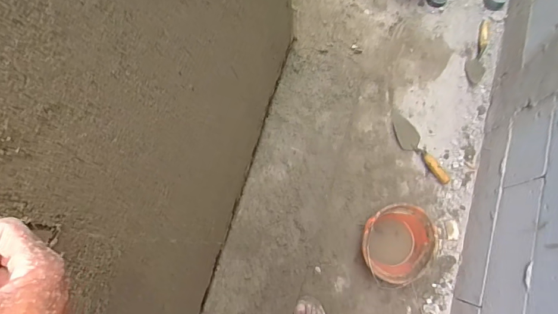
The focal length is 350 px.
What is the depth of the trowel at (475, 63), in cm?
144.3
